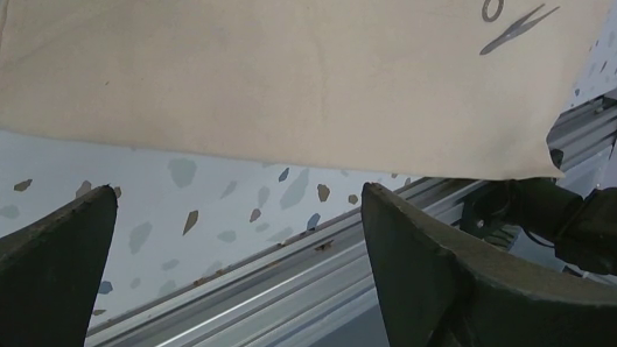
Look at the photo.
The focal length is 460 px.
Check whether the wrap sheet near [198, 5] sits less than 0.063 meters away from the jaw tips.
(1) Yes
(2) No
(2) No

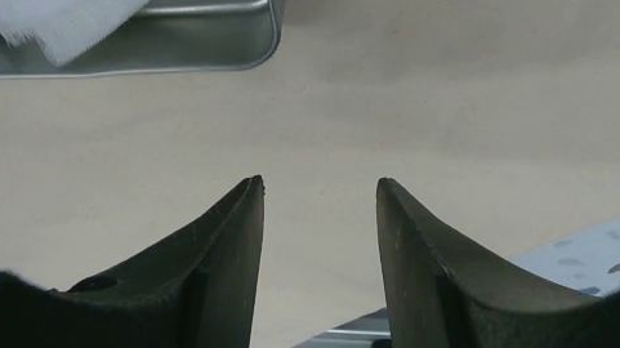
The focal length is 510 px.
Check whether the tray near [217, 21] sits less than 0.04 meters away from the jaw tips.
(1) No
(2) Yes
(1) No

